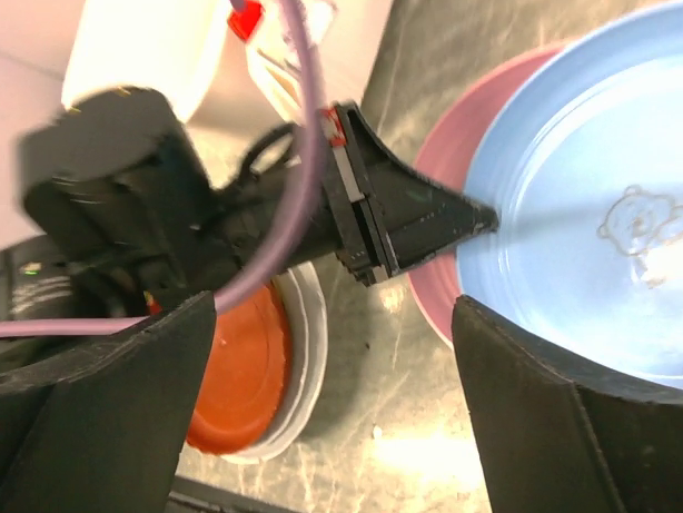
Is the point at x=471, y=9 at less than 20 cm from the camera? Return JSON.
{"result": false}

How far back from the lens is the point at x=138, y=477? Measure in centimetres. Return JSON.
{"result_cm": 9.9}

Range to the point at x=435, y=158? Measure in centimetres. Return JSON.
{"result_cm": 31.4}

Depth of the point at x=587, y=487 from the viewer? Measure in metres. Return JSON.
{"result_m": 0.067}

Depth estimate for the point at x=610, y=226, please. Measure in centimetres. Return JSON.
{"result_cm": 23.7}

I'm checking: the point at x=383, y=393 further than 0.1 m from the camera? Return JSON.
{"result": true}

